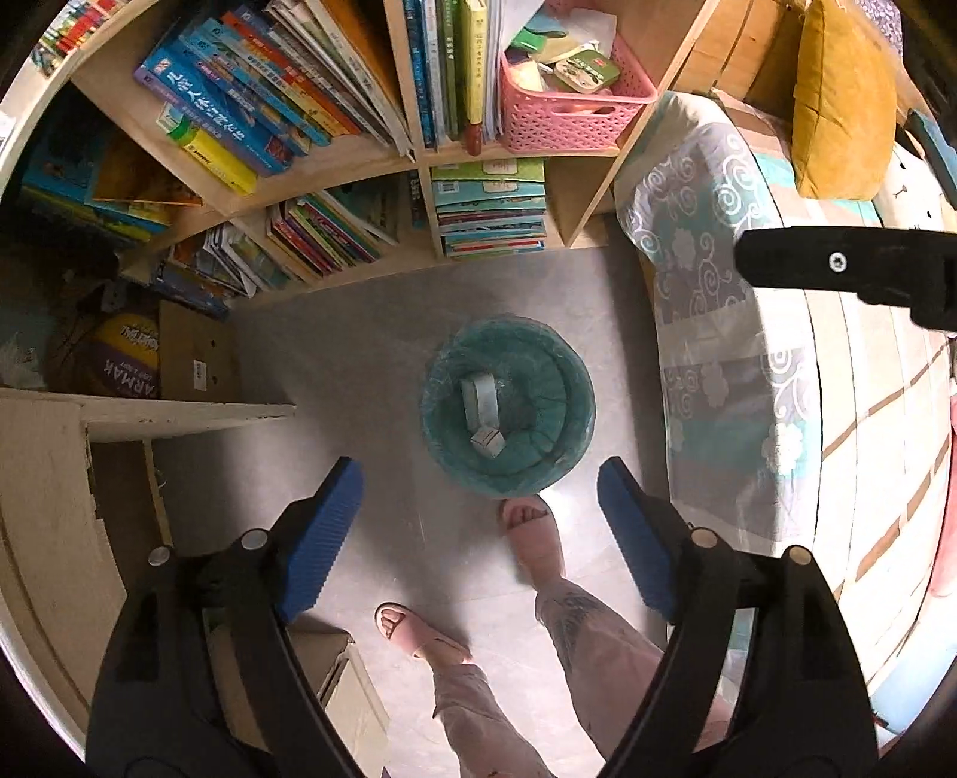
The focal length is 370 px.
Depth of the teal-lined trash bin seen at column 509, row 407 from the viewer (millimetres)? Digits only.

690

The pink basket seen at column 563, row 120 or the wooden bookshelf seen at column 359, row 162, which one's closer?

pink basket

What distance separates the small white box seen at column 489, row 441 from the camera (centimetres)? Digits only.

65.0

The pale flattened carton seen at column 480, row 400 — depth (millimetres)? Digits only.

647

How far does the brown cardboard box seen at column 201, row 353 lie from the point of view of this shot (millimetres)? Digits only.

583

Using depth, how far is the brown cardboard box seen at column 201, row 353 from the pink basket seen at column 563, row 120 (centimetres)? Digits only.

74.1

